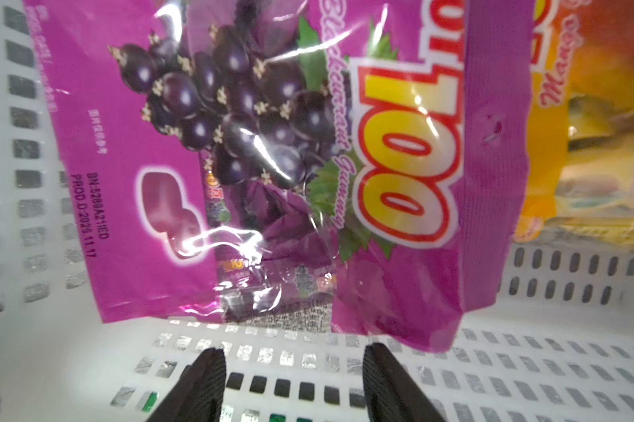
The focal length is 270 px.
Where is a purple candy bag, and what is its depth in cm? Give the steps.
Position in the image: (289, 131)
Endpoints: (66, 168), (526, 168)
Size in the image = 526 − 66 = 460 px
True size ≈ 17.1 cm
Depth = focal length × true size ÷ size in the image = 270 × 17.1 ÷ 460 = 10.0 cm
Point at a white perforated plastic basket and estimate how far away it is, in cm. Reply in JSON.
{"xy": [592, 305], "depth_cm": 15.5}
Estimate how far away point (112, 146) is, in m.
0.10
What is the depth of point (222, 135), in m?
0.10
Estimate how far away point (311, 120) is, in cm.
8.9
